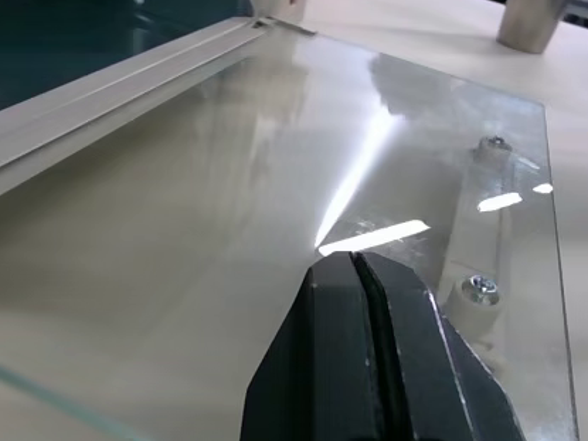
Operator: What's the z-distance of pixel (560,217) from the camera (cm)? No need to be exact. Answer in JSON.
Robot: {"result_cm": 27}
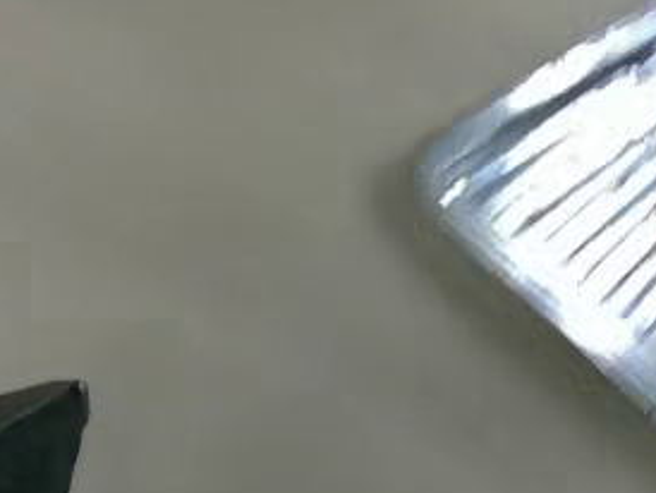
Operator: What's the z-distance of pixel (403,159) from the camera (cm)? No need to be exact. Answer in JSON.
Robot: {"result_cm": 23}
